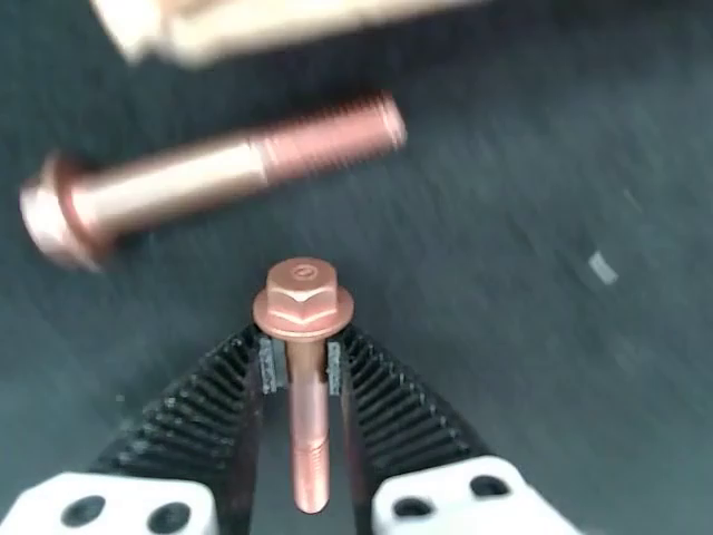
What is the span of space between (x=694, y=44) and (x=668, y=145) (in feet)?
0.067

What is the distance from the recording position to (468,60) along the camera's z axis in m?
0.093

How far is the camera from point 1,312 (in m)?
0.121

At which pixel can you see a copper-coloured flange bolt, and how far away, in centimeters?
[302,313], 10.7 centimeters

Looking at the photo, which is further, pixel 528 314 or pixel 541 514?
pixel 528 314

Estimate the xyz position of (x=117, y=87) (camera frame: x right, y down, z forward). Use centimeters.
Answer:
(-4.4, -3.3, 9.3)

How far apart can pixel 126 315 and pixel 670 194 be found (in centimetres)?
13.0

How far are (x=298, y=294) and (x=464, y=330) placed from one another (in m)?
0.050

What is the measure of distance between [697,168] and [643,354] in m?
0.056

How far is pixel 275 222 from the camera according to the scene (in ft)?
0.364

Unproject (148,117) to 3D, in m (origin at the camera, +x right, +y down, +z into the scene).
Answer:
(-0.040, -0.028, 0.096)

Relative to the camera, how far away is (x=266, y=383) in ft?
0.376

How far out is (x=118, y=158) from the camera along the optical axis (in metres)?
0.101

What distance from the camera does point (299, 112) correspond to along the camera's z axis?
0.097 metres

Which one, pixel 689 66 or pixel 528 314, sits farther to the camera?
pixel 528 314

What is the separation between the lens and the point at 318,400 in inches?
4.78

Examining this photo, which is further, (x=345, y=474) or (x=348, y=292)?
(x=345, y=474)

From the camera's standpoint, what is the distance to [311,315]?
0.352 ft
